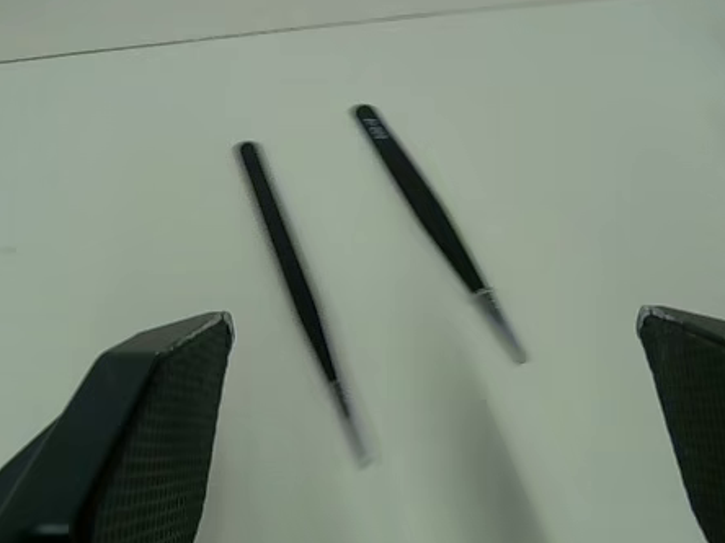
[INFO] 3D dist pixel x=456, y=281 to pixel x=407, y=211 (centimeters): 3.3
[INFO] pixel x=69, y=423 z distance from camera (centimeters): 6.5
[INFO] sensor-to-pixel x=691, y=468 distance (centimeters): 8.6
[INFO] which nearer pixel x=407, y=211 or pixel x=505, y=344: pixel x=505, y=344
